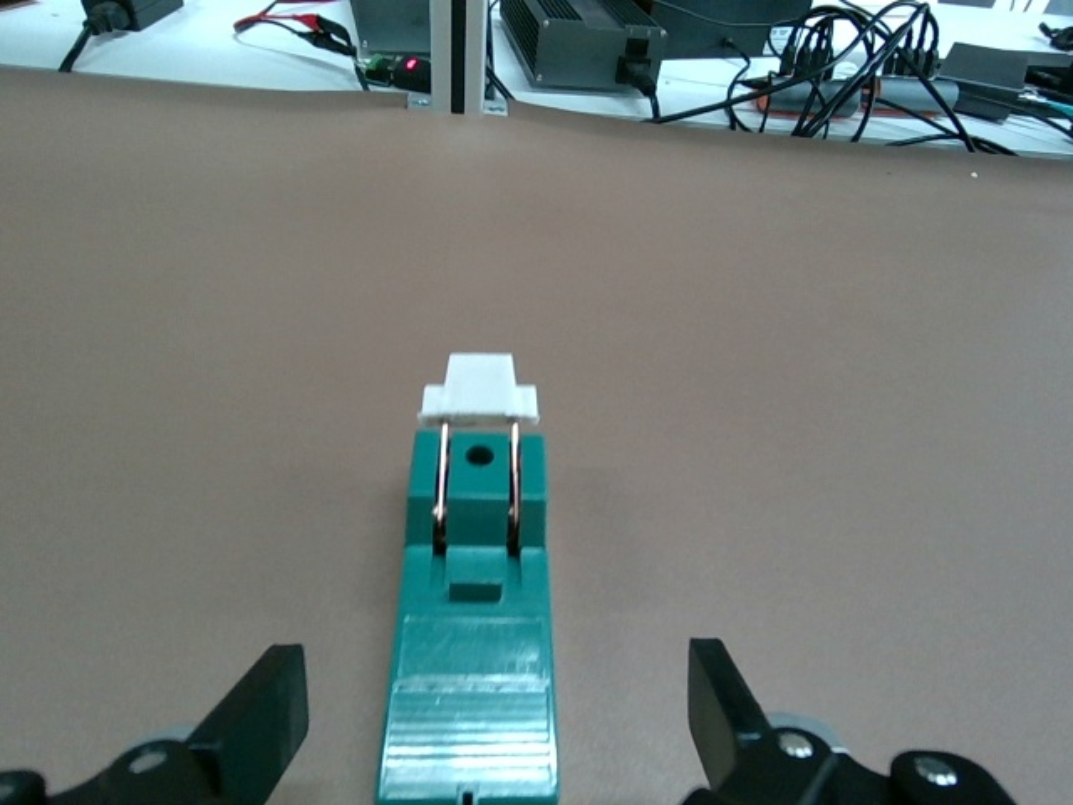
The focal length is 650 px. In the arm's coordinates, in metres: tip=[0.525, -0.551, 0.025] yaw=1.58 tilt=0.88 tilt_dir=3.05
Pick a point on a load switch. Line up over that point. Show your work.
Load switch: pixel (475, 638)
Spot straight below the gripper: (500, 662)
Error right in the image ≈ -0.007 m
Error up in the image ≈ 0.006 m
Image right, in the arm's axes = (cos(yaw), sin(yaw)) = (cos(1.58), sin(1.58)) = (-0.009, 1.000)
Image up, in the arm's axes = (-sin(yaw), cos(yaw)) = (-1.000, -0.009)
Move = error right · image right + error up · image up = -0.007 · (-0.009, 1.000) + 0.006 · (-1.000, -0.009) = (-0.006, -0.007) m
Target = tip + move = (0.525, -0.551) + (-0.006, -0.007) = (0.519, -0.558) m
Distance to move = √((-0.006)² + (-0.007)²) = 0.009 m
Lined up before the move (within 0.02 m)? 0.009 < 0.02, so yes
